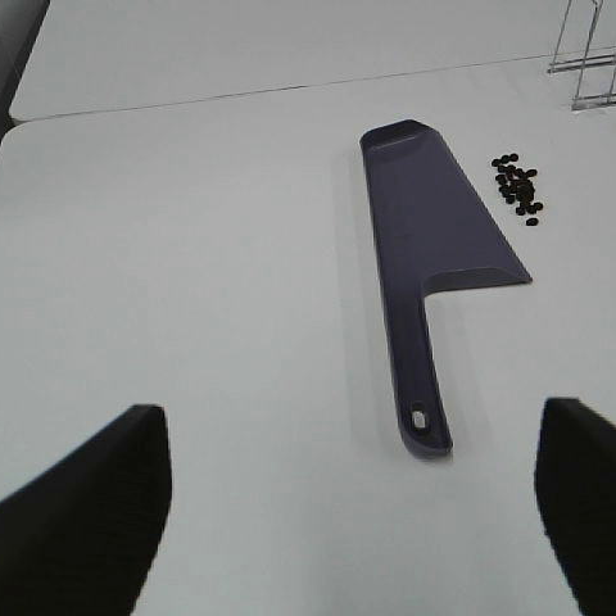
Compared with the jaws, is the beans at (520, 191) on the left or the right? right
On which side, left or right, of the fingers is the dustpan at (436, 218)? right
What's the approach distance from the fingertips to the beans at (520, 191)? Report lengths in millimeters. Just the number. 403
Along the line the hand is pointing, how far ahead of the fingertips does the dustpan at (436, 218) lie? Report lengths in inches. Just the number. 15.2
